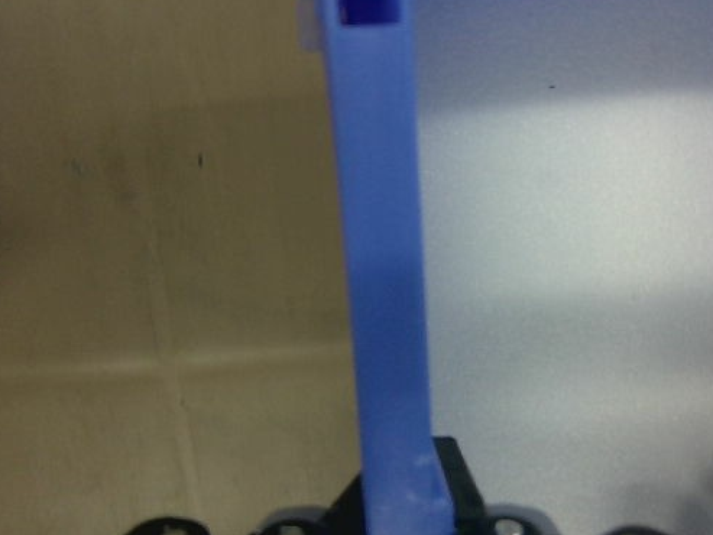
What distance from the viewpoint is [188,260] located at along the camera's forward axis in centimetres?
35.0

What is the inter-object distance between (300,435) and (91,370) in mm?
121

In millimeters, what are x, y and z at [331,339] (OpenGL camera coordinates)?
(-13, -39, -369)

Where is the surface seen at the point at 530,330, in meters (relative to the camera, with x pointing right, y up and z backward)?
(0.096, -0.035, -0.370)

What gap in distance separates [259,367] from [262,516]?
101 millimetres

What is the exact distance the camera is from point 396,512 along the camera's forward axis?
0.373ft

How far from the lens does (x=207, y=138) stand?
327 millimetres

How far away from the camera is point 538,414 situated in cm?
39.1

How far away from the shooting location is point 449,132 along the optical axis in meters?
0.33

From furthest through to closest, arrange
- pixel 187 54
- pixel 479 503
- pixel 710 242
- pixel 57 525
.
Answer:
1. pixel 57 525
2. pixel 710 242
3. pixel 187 54
4. pixel 479 503

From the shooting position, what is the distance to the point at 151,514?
0.41 metres

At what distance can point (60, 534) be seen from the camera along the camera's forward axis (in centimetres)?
40.8

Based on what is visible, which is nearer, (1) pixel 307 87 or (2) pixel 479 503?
(2) pixel 479 503

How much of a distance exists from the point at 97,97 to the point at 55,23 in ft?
0.12

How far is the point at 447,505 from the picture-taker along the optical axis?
114 millimetres

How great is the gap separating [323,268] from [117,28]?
0.15 meters

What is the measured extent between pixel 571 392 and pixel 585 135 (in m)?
0.15

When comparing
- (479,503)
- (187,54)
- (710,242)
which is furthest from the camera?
(710,242)

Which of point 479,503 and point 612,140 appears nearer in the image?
point 479,503

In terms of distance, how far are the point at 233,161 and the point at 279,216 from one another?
3.6cm

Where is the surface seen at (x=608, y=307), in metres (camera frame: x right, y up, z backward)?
(0.138, -0.022, -0.367)

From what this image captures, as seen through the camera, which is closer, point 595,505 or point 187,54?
point 187,54

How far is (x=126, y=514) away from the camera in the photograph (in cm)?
40.5
